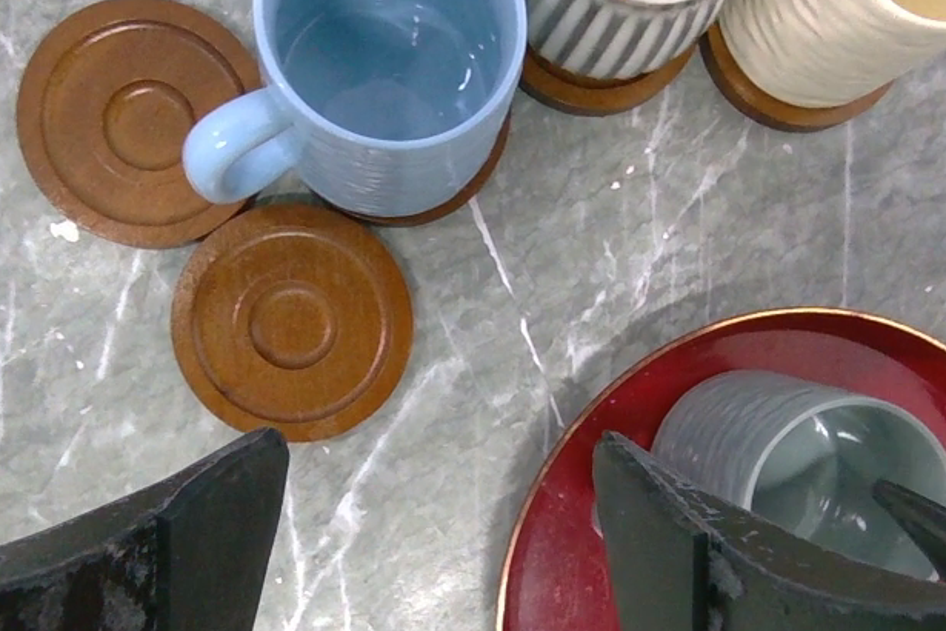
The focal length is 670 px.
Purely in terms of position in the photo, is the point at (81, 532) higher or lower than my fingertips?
lower
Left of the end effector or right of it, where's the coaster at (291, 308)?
left
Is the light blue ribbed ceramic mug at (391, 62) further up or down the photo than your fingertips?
up
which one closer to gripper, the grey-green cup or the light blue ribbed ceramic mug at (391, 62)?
the light blue ribbed ceramic mug
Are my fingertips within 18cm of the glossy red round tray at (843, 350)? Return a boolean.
false
